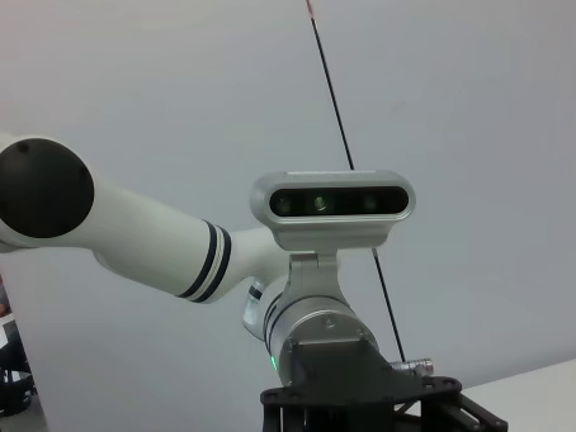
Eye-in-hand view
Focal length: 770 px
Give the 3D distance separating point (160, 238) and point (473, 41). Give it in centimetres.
51.0 cm.
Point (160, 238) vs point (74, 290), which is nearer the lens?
Point (160, 238).
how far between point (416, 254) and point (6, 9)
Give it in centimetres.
52.0 cm.
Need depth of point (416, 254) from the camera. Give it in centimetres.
87.5 cm.
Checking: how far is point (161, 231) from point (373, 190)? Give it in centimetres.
14.7 cm.
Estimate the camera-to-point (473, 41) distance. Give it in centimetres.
86.0 cm.
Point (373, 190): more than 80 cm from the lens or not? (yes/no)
No.
